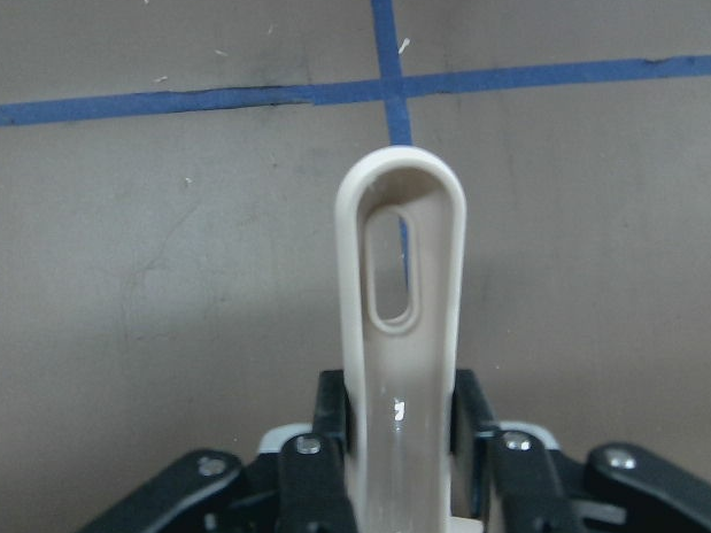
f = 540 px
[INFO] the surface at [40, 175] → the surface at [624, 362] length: 27.4 cm
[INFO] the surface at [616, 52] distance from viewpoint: 25.4 cm
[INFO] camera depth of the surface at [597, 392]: 24.3 cm
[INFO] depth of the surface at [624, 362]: 24.4 cm
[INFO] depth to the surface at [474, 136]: 24.7 cm
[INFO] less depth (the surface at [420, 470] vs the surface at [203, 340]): the surface at [420, 470]
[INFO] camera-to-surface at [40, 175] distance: 23.6 cm
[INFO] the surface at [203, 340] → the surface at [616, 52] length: 23.4 cm
